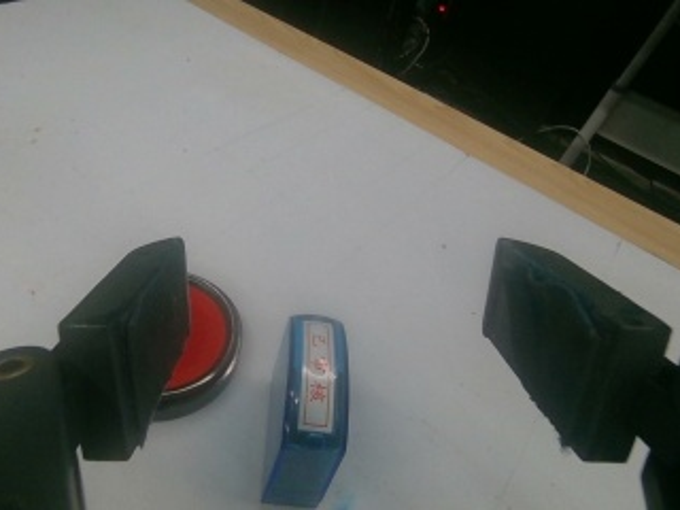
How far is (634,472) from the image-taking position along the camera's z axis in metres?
0.211

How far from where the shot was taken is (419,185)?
1.068 ft

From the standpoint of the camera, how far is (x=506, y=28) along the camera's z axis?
1581 mm

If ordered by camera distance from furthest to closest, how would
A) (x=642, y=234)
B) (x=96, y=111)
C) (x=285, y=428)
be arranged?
(x=642, y=234) → (x=96, y=111) → (x=285, y=428)

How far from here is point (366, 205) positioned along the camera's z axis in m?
0.298

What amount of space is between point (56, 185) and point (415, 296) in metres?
0.211

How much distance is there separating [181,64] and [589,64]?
142.9 cm

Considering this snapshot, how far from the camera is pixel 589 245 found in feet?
1.048

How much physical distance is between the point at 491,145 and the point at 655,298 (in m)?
0.183

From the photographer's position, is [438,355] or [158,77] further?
[158,77]

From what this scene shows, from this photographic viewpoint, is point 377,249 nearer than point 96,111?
Yes

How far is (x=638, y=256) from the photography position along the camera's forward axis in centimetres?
32.4

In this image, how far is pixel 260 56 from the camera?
0.413 meters

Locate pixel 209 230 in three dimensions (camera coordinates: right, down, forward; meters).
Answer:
(-0.073, -0.014, 0.252)

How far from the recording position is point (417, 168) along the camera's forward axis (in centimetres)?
34.0

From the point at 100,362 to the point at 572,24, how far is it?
1700 mm

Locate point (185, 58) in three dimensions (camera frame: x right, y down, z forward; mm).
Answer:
(-131, -167, 380)

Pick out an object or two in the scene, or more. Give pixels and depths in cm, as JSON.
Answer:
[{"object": "blue stamp", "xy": [309, 419], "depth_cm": 13.4}]
